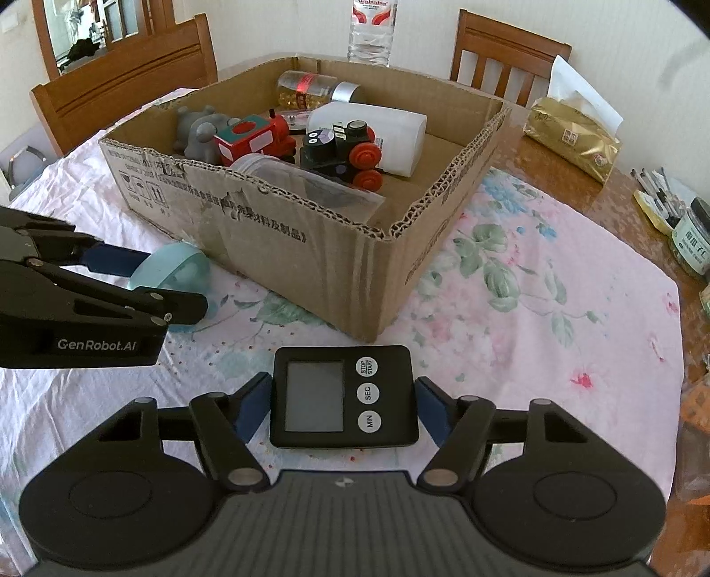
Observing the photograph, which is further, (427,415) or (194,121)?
(194,121)

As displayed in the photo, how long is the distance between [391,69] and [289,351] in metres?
0.296

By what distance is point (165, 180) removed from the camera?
164 millimetres

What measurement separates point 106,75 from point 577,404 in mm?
795

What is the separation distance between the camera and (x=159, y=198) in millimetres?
187

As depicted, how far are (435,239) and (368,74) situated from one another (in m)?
0.235

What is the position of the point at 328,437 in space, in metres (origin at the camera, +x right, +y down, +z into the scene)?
(-0.007, 0.056, 0.132)

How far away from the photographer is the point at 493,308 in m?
0.193

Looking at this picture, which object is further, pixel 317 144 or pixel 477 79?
pixel 477 79

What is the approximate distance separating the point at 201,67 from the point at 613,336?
30.99 inches

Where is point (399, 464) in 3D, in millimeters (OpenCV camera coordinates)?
(25, 74, 138)

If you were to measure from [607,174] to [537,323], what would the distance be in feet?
0.955

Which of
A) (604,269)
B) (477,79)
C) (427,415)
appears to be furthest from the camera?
(477,79)

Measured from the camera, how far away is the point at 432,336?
0.594 feet

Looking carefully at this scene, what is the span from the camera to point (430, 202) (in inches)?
5.11

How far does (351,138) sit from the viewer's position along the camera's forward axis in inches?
7.04

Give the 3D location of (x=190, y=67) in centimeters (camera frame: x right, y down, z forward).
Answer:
(-31.6, -48.9, 49.6)

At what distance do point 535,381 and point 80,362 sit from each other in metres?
0.218

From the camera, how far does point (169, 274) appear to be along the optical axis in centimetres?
17.4

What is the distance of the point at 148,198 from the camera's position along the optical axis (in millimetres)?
199

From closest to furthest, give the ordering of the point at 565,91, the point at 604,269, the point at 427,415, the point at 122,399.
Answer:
1. the point at 427,415
2. the point at 122,399
3. the point at 604,269
4. the point at 565,91

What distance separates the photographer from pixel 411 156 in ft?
0.697

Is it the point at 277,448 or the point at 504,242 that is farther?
the point at 504,242
